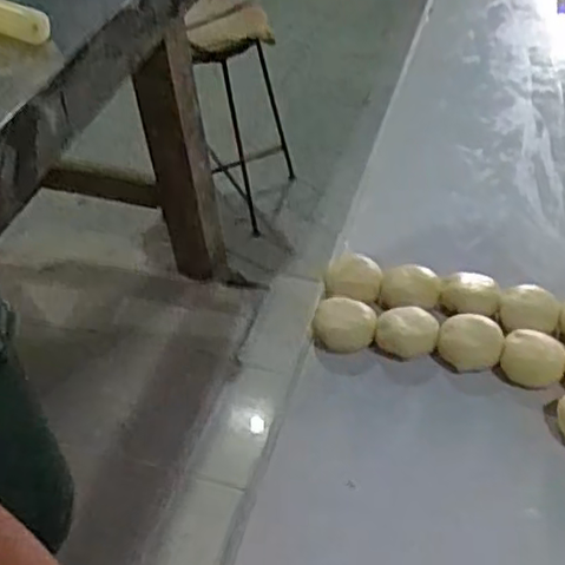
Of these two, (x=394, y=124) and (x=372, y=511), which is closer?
(x=372, y=511)

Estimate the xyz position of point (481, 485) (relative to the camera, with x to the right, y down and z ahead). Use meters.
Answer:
(0.184, 0.187, 0.709)

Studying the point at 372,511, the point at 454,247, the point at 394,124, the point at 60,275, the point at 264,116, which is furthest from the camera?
the point at 264,116

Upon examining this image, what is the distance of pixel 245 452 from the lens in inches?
65.69

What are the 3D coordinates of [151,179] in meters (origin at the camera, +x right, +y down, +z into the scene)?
(-0.341, -0.267, 2.116)

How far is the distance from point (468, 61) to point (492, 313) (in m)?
0.60

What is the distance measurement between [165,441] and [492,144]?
98.1cm

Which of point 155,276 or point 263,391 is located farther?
point 155,276

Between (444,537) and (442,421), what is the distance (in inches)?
4.21

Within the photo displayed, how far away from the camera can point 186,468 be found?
1.66m

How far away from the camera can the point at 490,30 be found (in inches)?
54.14

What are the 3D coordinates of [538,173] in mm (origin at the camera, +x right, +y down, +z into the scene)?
(332, -141, 1012)

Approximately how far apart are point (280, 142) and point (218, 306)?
685 millimetres

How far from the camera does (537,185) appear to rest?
99.6 cm

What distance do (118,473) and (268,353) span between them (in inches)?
16.75

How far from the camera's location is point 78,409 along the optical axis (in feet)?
5.72

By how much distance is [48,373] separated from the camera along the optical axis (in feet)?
6.10

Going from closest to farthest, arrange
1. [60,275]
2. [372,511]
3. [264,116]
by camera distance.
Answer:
[372,511] → [60,275] → [264,116]

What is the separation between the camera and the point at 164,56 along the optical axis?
5.609ft

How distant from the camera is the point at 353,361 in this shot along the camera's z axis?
773 mm

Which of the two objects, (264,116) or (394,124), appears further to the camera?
(264,116)

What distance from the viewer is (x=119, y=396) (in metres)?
1.79

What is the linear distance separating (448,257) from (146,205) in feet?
4.77
